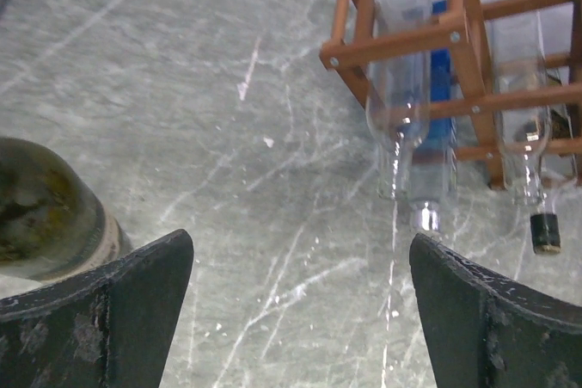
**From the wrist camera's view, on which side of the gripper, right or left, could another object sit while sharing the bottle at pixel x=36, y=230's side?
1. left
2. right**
1

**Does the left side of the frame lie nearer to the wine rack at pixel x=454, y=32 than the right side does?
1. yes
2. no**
2

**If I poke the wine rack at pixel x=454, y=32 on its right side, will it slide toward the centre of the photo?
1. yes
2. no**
1

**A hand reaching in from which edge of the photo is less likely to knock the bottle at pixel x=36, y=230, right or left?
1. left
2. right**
2

